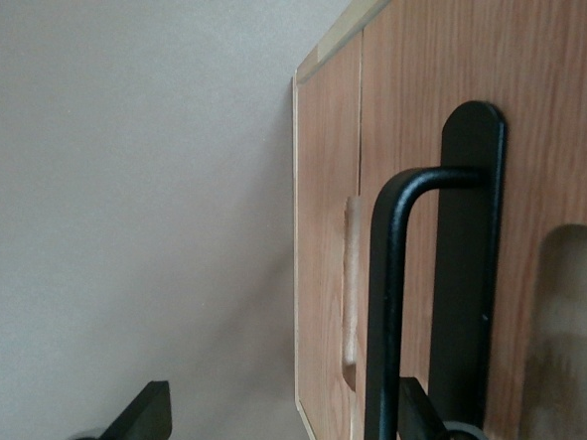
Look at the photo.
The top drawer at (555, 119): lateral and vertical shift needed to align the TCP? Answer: Right: 7.4 centimetres, then up: 9.4 centimetres
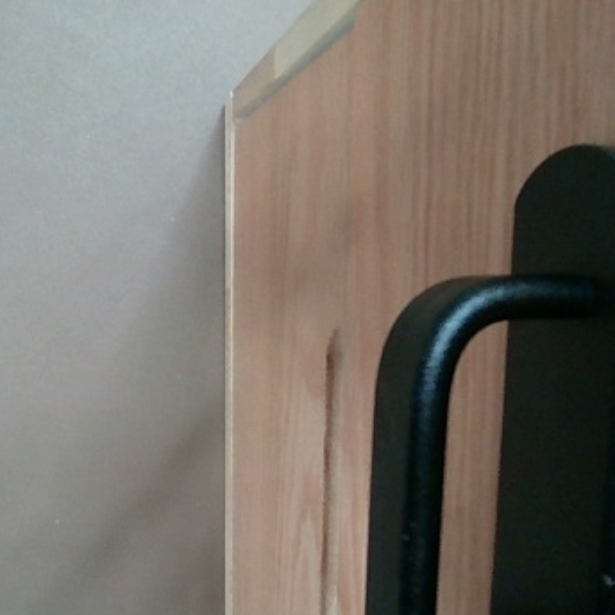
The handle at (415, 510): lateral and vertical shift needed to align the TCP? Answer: Right: 4.1 centimetres, then up: 4.2 centimetres
